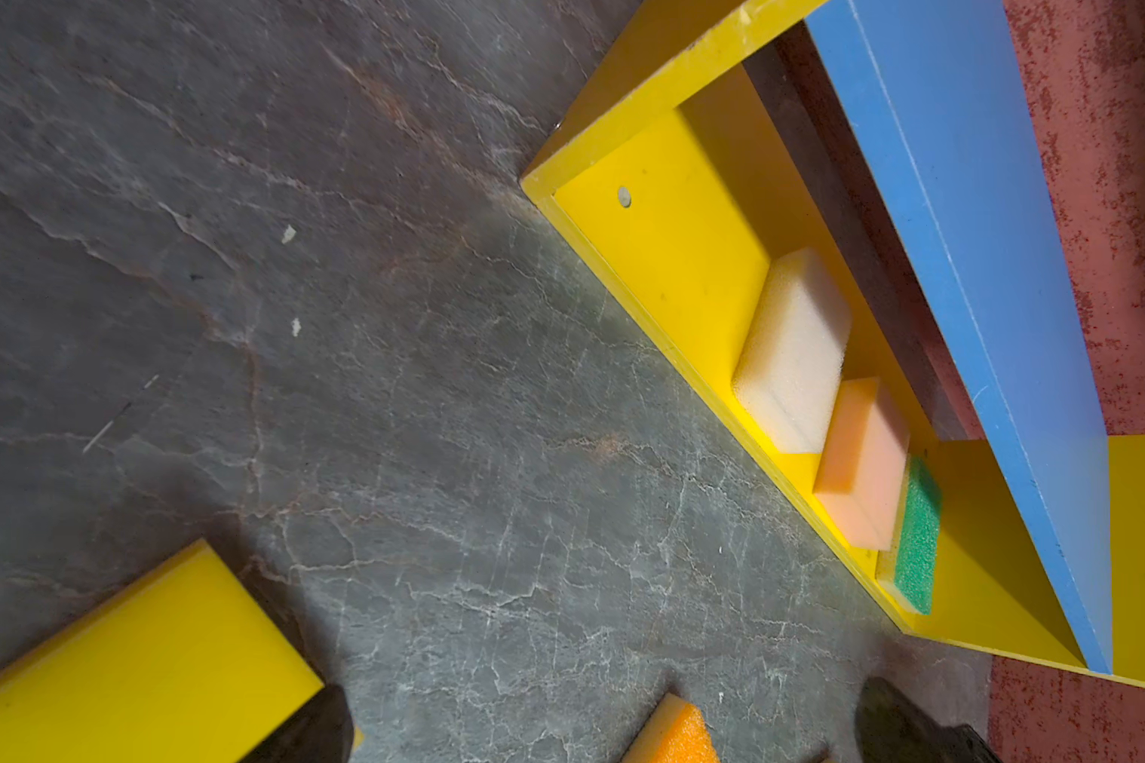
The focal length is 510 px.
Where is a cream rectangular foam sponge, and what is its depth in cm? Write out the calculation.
Location: (787, 373)
Endpoints: (771, 442), (816, 254)
Apparent span = sqrt((816 - 771)^2 + (442 - 254)^2) = 193 px
Physical span ≈ 12.1 cm
Distance from the camera = focal length * physical span / apparent span = 510 * 12.1 / 193 = 32.0 cm
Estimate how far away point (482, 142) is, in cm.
22.2
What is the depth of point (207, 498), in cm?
15.2
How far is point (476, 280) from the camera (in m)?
0.22
